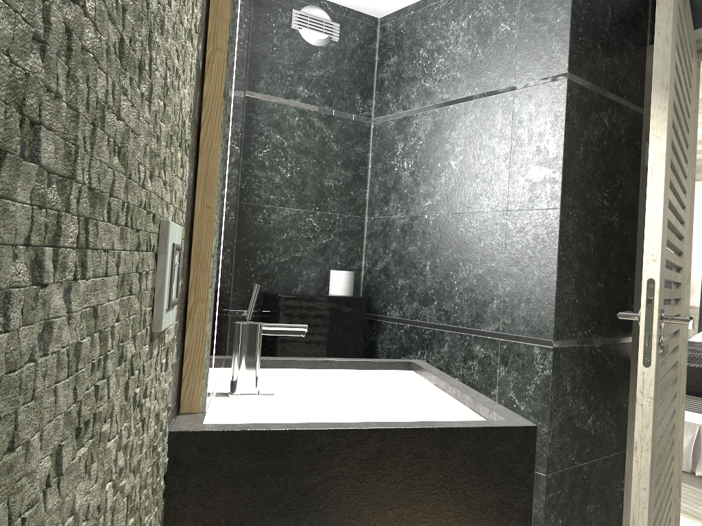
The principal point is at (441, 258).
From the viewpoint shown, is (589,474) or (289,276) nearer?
(589,474)

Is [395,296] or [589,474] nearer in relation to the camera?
[589,474]

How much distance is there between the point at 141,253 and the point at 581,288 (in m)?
2.22

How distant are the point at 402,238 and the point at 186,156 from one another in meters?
2.35

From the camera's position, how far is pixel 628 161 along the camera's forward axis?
2864 millimetres

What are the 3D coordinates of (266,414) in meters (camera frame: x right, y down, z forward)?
(-0.34, 0.30, 1.16)

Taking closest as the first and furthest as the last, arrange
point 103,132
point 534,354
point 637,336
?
point 103,132
point 534,354
point 637,336

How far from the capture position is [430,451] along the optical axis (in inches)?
40.5

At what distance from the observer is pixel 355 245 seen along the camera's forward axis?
342 cm

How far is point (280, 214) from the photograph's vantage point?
3.17 meters

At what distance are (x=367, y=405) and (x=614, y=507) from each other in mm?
1685

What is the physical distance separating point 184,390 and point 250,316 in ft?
1.02

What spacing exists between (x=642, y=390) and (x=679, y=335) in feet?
2.86

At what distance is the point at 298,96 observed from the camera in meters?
3.22

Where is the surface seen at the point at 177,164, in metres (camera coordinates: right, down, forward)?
(-0.34, -0.12, 0.78)

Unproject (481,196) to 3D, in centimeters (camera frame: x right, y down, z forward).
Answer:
(19, -29, 282)

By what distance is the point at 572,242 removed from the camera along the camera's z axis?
101 inches

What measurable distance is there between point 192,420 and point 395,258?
2291mm

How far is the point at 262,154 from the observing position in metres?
3.11

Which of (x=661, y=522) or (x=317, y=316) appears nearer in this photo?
(x=661, y=522)

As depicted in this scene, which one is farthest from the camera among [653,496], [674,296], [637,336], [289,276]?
[289,276]

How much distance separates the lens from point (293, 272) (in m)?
3.21

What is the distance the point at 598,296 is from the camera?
271 cm
